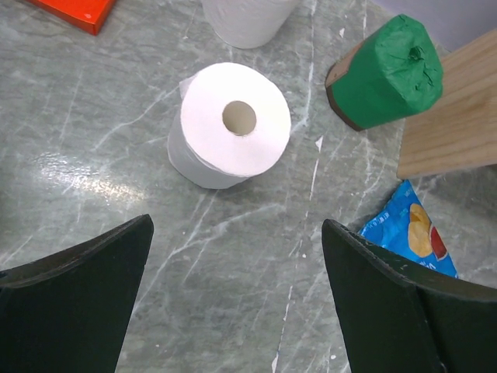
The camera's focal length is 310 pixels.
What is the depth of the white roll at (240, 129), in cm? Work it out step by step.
Physical span: about 11.1 cm
Endpoints: (176, 115), (287, 140)
Span in the image = sqrt((287 - 176)^2 + (140 - 115)^2) = 114 px
Distance from the camera = focal length * physical span / span in the image = 310 * 11.1 / 114 = 30.2 cm
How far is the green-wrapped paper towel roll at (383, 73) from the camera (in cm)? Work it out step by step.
Physical span: about 11.2 cm
Endpoints: (360, 44), (414, 113)
Span in the image = sqrt((414 - 360)^2 + (113 - 44)^2) = 88 px
Distance from the camera = focal length * physical span / span in the image = 310 * 11.2 / 88 = 39.5 cm
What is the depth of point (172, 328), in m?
0.341
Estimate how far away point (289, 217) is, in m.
0.410
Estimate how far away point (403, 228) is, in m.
0.423
